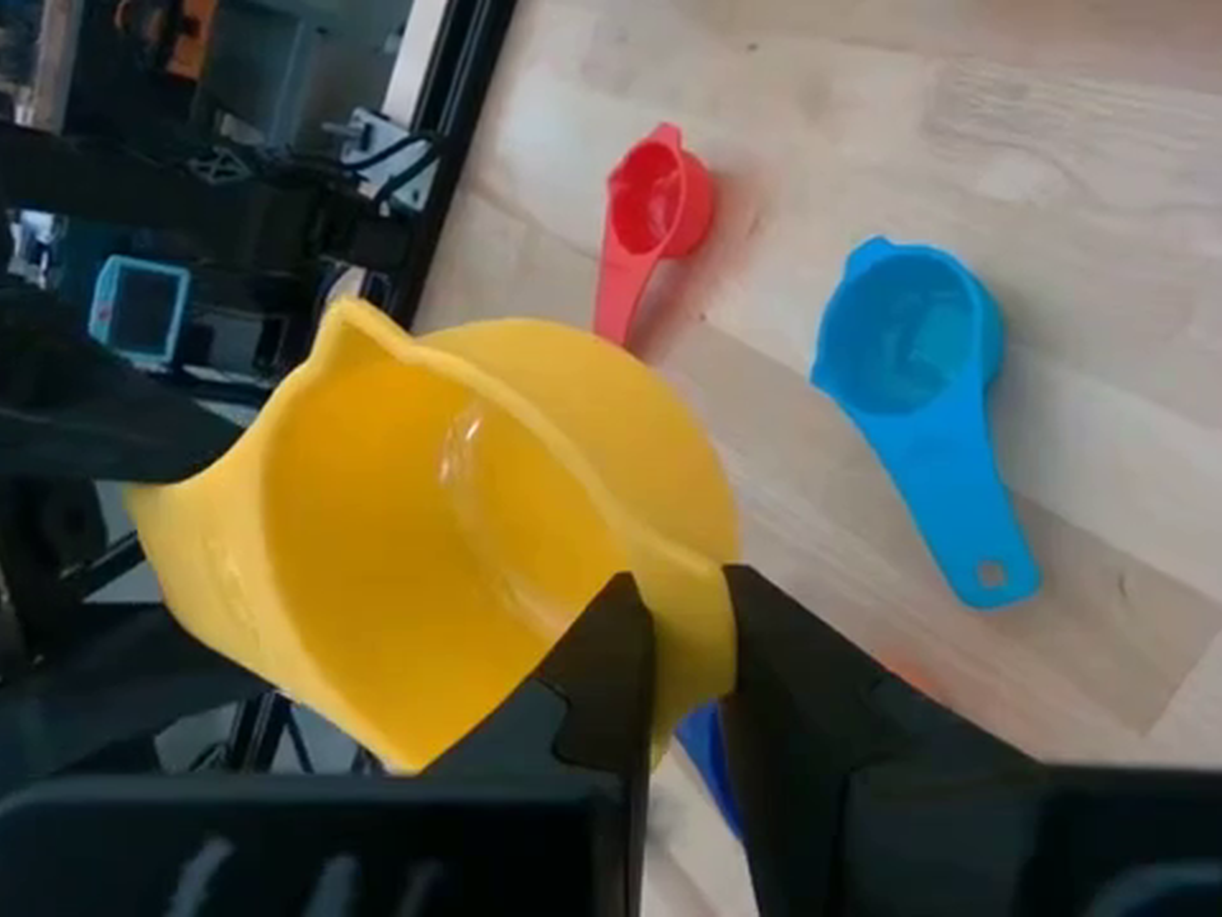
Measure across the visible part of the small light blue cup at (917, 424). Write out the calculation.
Actual size ≈ 12.0 cm
Endpoints: (891, 243), (938, 566)
Size in the image = √((938 − 891)² + (566 − 243)²) = 326 px
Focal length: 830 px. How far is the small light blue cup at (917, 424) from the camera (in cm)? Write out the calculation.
Depth = focal length × actual size ÷ size in the image = 830 × 12.0 ÷ 326 = 30.6 cm
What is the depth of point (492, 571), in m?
0.148
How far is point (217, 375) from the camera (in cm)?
275.9
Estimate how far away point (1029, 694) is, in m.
0.283
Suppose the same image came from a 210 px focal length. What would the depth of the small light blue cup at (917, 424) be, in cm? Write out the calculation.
Depth = focal length × actual size ÷ size in the image = 210 × 12.0 ÷ 326 = 7.7 cm
